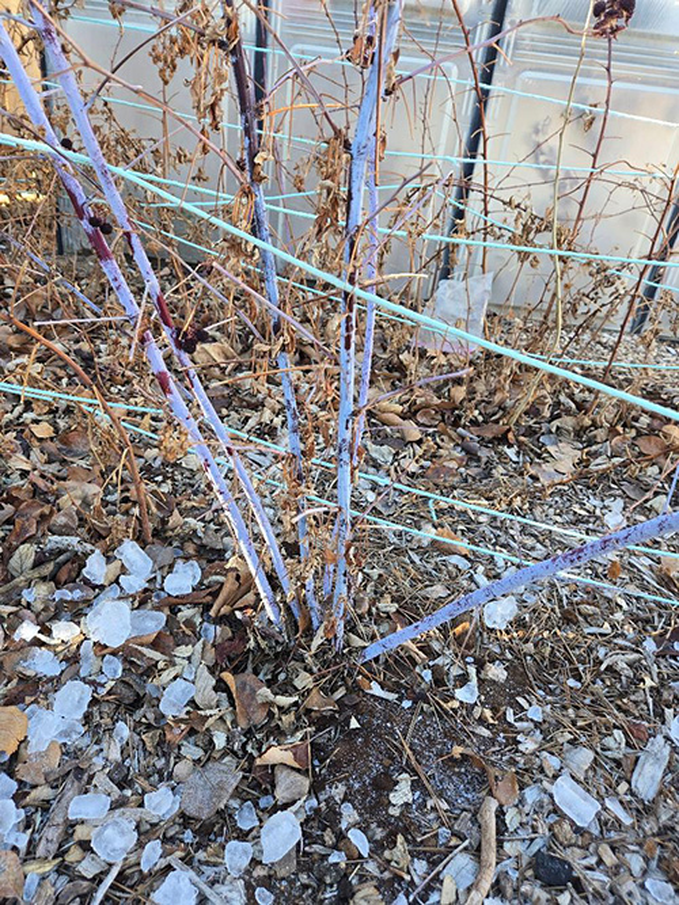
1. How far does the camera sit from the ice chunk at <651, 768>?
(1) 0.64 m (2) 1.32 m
1
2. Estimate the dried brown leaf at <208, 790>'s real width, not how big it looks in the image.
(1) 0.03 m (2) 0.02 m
1
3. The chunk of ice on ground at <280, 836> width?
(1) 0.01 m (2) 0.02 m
2
